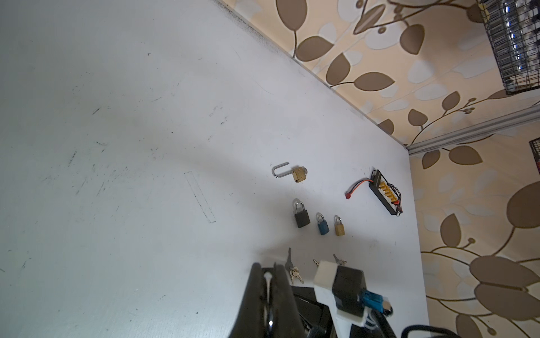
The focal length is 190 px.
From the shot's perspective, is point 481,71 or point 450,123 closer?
point 481,71

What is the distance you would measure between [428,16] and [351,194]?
0.424 m

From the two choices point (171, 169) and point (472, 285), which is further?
point (472, 285)

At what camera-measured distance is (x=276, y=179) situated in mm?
407

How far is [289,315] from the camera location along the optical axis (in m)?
0.063

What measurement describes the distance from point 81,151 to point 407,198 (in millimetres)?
910

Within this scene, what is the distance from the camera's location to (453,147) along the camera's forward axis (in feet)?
2.455

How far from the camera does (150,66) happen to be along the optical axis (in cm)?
32.0

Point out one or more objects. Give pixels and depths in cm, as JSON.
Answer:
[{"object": "blue padlock", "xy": [322, 225], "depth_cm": 43.6}, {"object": "open padlock", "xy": [297, 175], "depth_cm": 42.8}, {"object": "small brass padlock", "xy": [339, 227], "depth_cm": 46.5}, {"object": "black padlock", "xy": [301, 216], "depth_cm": 40.8}]

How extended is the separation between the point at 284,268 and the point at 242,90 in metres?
0.355

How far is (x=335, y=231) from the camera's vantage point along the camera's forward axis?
0.466 m

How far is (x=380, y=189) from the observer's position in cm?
59.8

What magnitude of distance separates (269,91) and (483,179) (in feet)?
2.608

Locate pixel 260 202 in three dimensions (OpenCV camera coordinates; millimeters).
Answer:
(-19, 62, 372)

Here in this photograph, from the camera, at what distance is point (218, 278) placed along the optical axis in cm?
30.0

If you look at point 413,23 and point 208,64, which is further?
point 413,23

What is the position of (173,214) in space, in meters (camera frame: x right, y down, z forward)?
(-0.148, 0.066, 0.287)

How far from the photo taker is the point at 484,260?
0.592 meters
